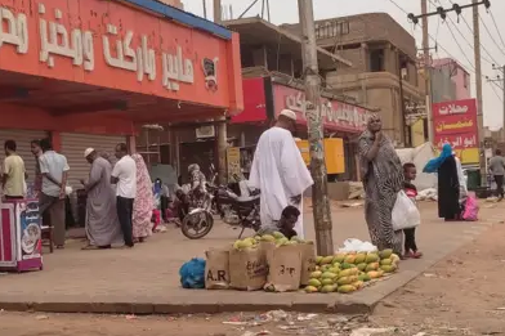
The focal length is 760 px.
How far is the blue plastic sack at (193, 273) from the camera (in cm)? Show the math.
Edges: (193, 257), (193, 288)
Real size ≈ 31.3 cm
Size in pixels = 288 − 257 = 31 px
Distance from the camera = focal length × real size / size in pixels = 760 × 31.3 / 31 = 767.4 cm
